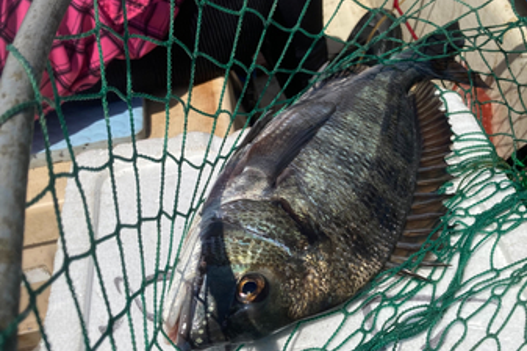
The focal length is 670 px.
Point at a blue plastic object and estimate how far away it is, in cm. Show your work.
Position in the image: (88, 127)
Edge pixels: (33, 141), (144, 113)
Apparent span = √((144 - 33)² + (141 - 113)²) = 114 px
Physical span ≈ 15.0 cm
Distance = focal length · physical span / apparent span = 670 · 15.0 / 114 = 88.2 cm
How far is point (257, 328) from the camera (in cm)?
59.6
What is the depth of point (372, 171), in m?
0.694
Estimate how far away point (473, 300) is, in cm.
63.4
